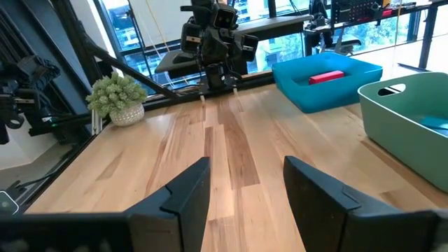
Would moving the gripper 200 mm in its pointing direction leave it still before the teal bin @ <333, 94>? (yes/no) Yes.
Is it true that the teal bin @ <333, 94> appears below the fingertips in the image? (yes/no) No.
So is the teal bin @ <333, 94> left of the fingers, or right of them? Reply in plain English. To line up with the teal bin @ <333, 94>, the gripper must shift right.
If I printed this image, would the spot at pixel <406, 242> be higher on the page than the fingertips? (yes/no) No.
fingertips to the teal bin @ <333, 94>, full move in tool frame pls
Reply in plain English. Measured from the fingertips in the end effector's frame, the teal bin @ <333, 94> lies 212 mm to the right, 49 mm down and 381 mm forward.
